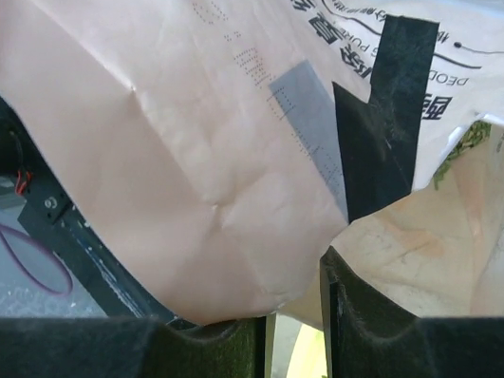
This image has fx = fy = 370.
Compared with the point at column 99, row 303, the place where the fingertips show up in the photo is higher.
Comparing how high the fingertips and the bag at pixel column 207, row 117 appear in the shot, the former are lower.
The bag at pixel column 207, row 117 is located 8.5 cm from the end effector's fingertips.
